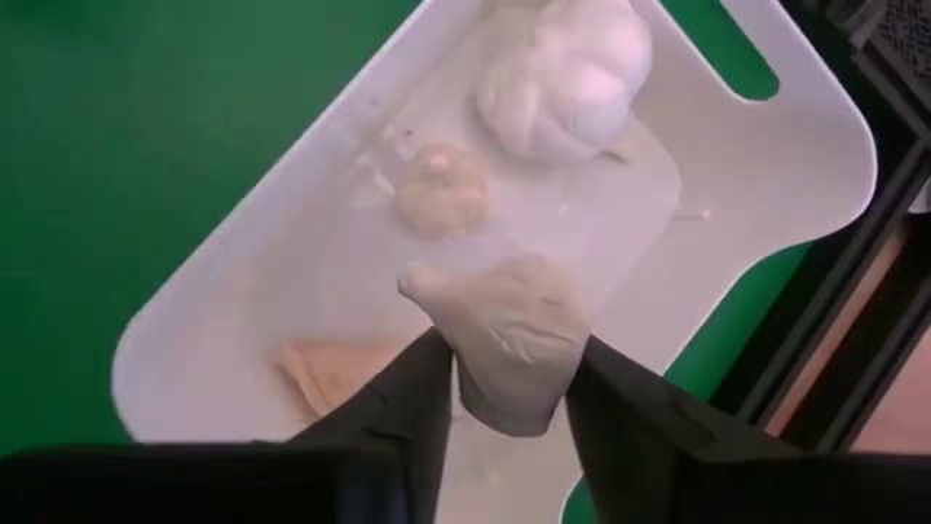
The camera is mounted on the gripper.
- The white garlic bulb doesn't move. Which way, right or left, does the narrower white bin at (757, 160) need to travel in the image to reach it?
- left
- which way does the white garlic bulb move in the image to get to the narrower white bin at (757, 160), up or down?
- up
- With respect to the camera, is the narrower white bin at (757, 160) moved farther or closer when it's brought to the white garlic bulb?
- closer
